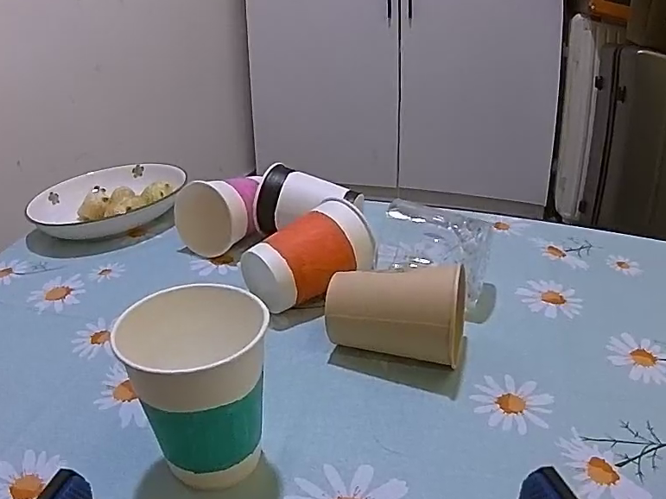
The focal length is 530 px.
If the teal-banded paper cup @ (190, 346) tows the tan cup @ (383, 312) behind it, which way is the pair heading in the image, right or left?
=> Left
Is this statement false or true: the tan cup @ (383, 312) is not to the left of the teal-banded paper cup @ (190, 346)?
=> True
